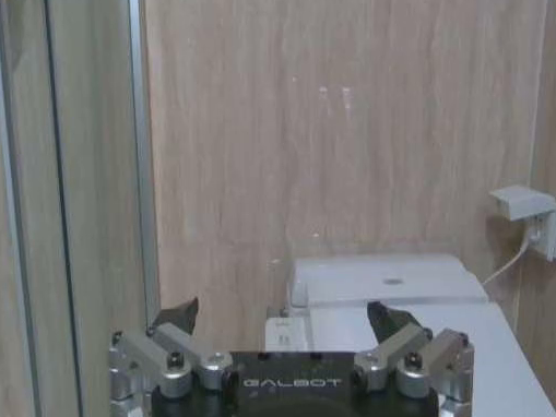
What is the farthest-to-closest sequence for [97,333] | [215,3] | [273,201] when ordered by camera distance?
[273,201], [215,3], [97,333]

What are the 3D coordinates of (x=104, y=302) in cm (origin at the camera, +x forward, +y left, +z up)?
(80.6, 40.0, -16.2)

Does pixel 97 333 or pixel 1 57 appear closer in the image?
pixel 1 57

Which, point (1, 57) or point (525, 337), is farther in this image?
point (525, 337)

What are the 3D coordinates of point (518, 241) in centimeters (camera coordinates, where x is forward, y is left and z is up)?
(106.0, -70.7, -7.3)

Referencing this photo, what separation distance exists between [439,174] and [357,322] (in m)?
0.507

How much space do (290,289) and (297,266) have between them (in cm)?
4.7

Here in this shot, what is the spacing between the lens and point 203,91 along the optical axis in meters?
0.959

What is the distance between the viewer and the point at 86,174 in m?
0.725

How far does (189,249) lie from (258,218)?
21.0 cm

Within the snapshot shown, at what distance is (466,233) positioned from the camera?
1.060 meters

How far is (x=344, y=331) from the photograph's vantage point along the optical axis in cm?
69.4

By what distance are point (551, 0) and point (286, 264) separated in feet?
2.909

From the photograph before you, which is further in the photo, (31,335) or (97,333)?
(97,333)

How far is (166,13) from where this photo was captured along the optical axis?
0.917 metres

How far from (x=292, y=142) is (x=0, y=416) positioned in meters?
1.058

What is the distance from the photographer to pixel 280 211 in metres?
1.020

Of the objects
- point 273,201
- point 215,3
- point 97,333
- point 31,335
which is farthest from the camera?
point 273,201

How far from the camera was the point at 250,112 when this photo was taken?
97.3cm

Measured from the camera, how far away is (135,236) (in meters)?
0.950

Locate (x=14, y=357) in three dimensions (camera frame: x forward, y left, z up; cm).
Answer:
(102.6, 77.6, -32.9)

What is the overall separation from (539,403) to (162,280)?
890 mm

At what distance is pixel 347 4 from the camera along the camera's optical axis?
93.4 centimetres
